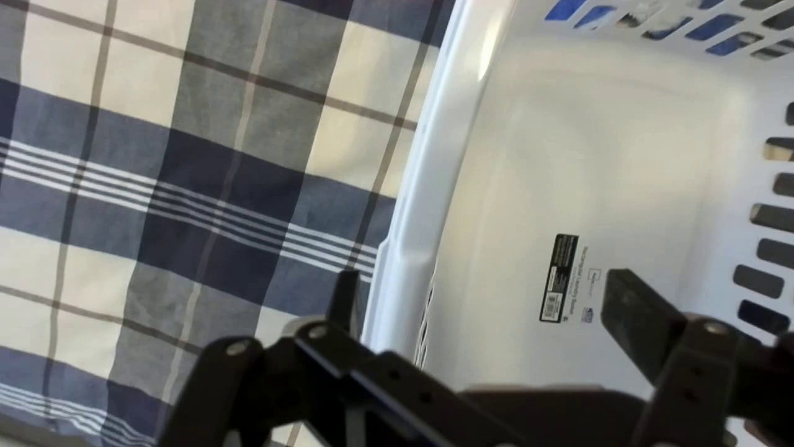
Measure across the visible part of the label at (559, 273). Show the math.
Physical size ≈ 9.7 cm
Endpoints: (549, 322), (568, 234)
Size in the image = √((568 - 549)² + (322 - 234)²) = 90 px
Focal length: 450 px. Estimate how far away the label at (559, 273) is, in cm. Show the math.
Distance = focal length × physical size / size in the image = 450 × 9.7 / 90 = 48.5 cm
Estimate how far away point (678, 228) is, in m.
0.471
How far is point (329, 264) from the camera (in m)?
0.506
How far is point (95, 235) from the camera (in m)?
0.524
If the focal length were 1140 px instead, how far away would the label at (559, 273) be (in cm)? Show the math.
Distance = focal length × physical size / size in the image = 1140 × 9.7 / 90 = 122.9 cm
